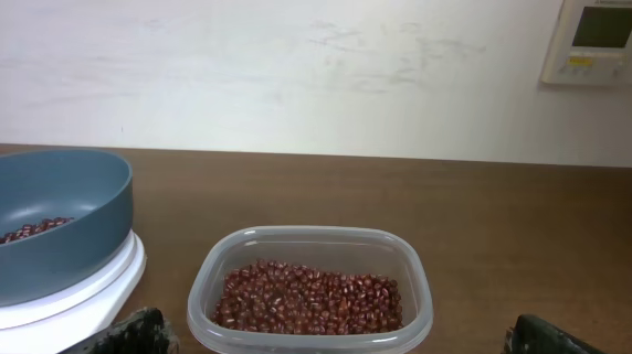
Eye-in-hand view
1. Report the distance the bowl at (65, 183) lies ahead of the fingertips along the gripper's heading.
roughly 0.254m
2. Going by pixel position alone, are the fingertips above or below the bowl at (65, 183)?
below
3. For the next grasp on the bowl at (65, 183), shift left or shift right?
left
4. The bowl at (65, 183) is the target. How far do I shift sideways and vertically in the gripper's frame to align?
0.276m left / 0.063m down
